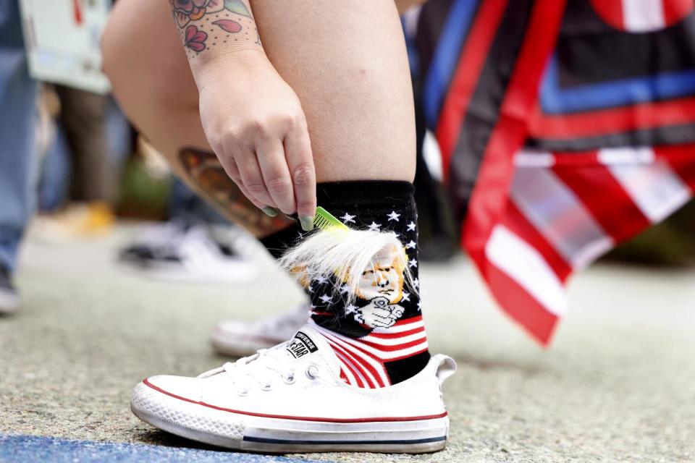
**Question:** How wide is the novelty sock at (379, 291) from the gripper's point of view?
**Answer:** 9.5 cm

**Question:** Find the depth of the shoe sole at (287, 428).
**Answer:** 83.2 cm

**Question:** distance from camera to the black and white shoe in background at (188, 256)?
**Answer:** 206.0 cm

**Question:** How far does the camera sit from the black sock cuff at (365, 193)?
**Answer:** 85.3 cm

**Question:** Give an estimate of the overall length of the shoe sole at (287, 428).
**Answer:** 25.7 cm

